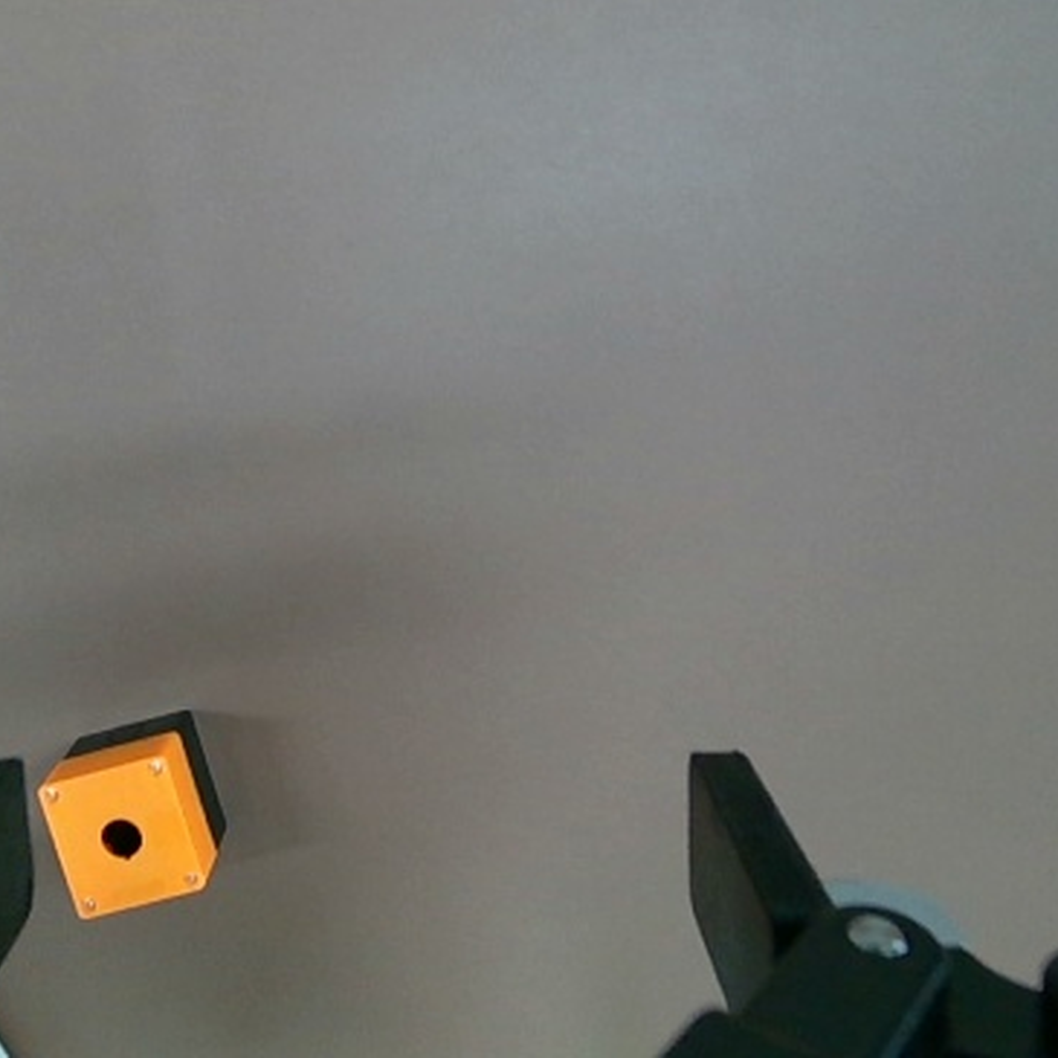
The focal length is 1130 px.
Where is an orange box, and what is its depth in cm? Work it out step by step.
Location: (131, 804)
Edge pixels: (108, 730), (157, 900)
Size in the image = √((157 - 108)² + (900 - 730)²) = 177 px
Physical size ≈ 9.7 cm
Depth = focal length · physical size / size in the image = 1130 · 9.7 / 177 = 61.9 cm
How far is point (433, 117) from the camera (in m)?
0.61
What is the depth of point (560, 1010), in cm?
66.4
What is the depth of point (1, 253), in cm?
62.4
